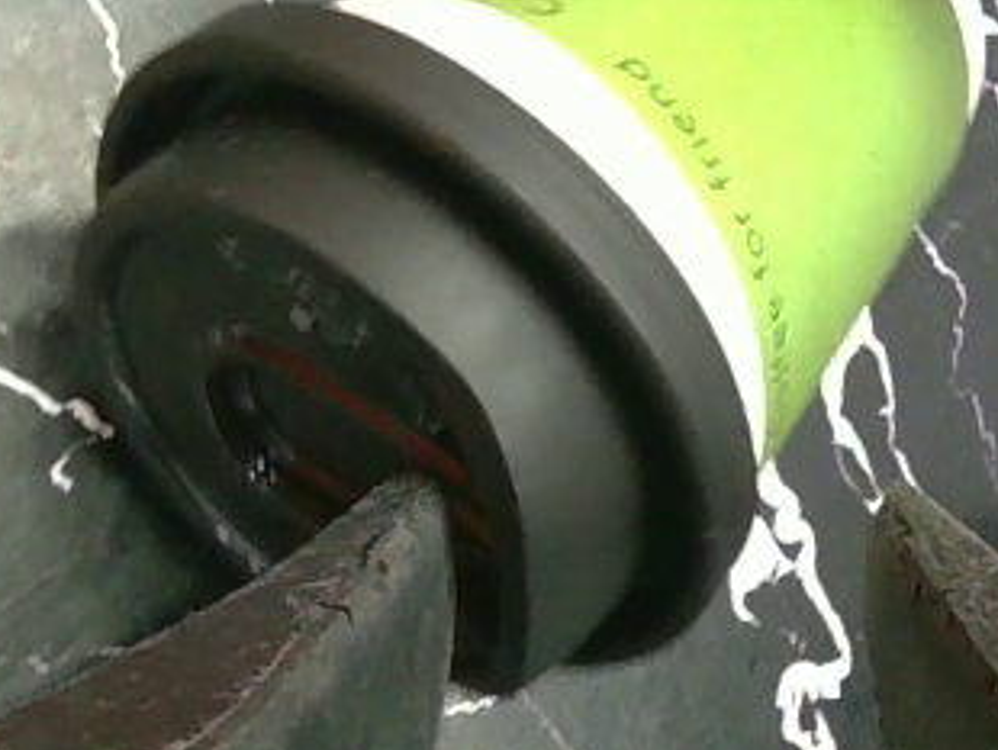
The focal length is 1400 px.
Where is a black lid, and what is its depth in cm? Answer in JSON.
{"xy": [384, 300], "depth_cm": 13.0}
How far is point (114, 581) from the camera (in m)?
0.185
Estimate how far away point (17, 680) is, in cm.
17.7
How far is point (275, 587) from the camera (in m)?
0.109
